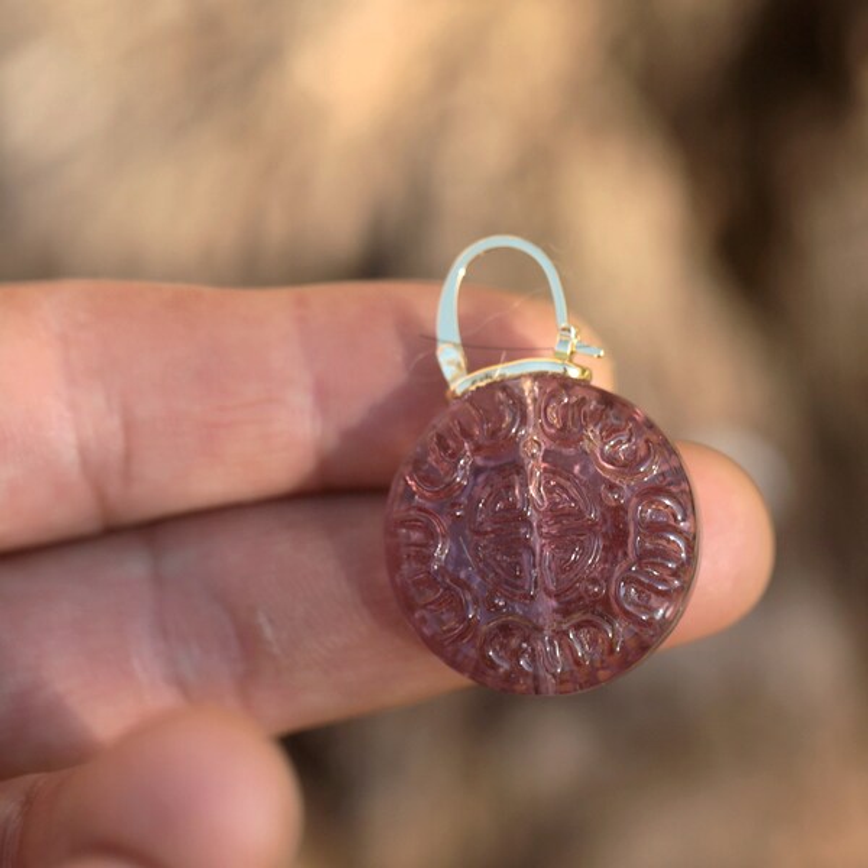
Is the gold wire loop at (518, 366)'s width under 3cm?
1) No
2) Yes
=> 2)
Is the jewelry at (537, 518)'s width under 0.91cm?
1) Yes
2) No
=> 2)
